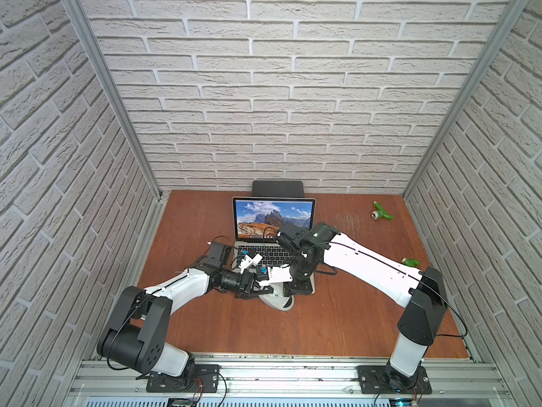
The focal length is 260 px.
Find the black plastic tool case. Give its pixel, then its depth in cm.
(260, 188), 118.8 cm
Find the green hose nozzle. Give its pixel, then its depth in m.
(380, 213), 1.128 m
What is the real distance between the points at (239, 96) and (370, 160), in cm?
60.6
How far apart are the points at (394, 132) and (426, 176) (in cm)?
25.8
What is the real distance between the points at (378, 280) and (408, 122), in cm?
76.4
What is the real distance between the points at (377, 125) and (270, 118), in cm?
41.1
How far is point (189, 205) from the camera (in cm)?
118.9
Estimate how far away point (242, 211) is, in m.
0.96
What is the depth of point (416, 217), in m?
1.20
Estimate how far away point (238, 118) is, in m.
0.98
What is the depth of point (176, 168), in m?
1.16
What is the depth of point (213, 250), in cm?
74.3
